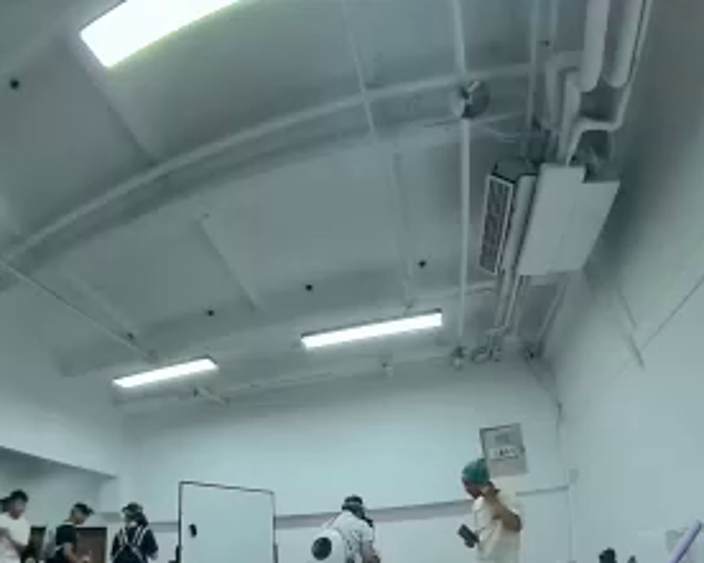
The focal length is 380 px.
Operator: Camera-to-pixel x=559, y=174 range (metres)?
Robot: Pixel x=559, y=174 is at a depth of 2.23 m.
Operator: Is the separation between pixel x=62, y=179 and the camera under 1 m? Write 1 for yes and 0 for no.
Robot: 0
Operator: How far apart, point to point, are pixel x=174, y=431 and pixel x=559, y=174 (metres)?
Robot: The segment joining pixel x=174, y=431 and pixel x=559, y=174 has a length of 5.20 m.
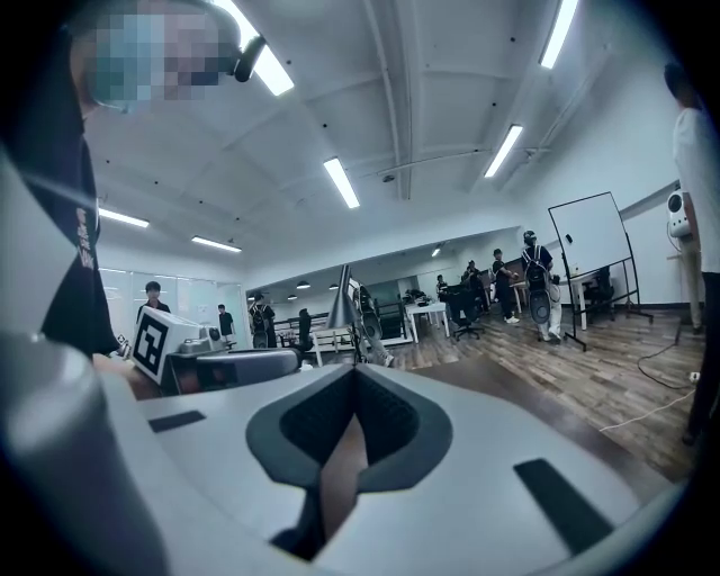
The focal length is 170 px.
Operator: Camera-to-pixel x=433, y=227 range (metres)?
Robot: Pixel x=433, y=227 is at a depth of 3.94 m.
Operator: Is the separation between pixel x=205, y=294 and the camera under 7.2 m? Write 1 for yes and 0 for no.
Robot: 1
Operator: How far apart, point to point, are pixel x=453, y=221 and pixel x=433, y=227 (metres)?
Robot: The segment joining pixel x=453, y=221 and pixel x=433, y=227 has a length of 0.57 m.
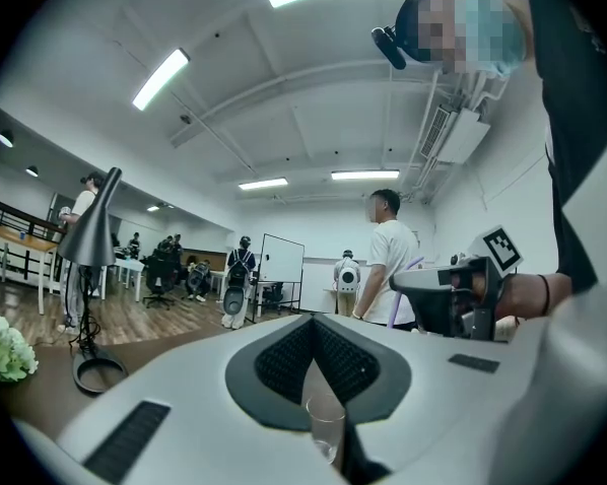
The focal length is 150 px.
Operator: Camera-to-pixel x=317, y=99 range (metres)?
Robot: Pixel x=317, y=99 is at a depth of 1.78 m.
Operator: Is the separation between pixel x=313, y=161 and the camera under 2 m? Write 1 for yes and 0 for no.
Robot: 0
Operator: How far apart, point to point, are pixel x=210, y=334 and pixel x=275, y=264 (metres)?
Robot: The segment joining pixel x=210, y=334 and pixel x=275, y=264 has a length of 2.43 m.
